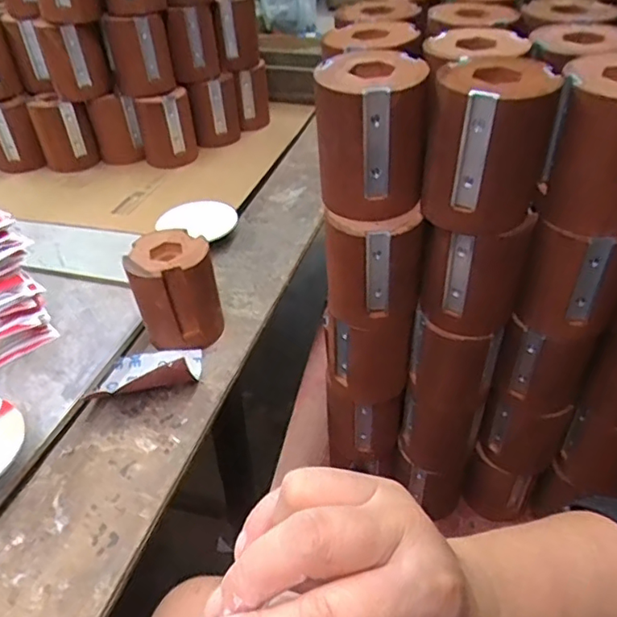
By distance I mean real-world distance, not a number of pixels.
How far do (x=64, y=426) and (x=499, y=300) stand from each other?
1.245ft

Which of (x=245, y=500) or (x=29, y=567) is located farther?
(x=245, y=500)

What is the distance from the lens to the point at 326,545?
16.7 cm

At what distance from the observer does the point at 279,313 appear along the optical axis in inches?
61.74

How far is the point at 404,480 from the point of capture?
637mm

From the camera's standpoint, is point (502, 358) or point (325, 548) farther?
point (502, 358)

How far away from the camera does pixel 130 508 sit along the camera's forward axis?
0.425 m

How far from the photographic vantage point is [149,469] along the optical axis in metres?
0.451

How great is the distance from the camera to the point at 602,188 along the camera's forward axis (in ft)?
1.395

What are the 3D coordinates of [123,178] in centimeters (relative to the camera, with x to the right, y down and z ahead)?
(-27.4, -19.3, 82.2)

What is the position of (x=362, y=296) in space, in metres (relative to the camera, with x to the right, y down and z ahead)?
(0.044, -0.010, 0.459)

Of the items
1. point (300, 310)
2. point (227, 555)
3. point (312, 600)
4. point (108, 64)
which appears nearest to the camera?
point (312, 600)

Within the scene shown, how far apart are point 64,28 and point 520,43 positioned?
1.980ft

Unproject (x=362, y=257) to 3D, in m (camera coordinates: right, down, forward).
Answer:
(0.042, -0.040, 0.431)

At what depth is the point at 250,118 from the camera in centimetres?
92.7

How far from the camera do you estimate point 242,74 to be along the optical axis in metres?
0.881

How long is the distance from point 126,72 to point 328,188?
499 millimetres

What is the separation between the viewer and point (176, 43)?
0.801 m

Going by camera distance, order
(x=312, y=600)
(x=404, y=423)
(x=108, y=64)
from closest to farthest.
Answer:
1. (x=312, y=600)
2. (x=404, y=423)
3. (x=108, y=64)

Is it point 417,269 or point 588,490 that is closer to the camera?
point 417,269

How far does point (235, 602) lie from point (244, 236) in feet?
1.863

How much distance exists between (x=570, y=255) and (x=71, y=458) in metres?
0.427

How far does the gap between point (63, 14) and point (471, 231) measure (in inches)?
25.29
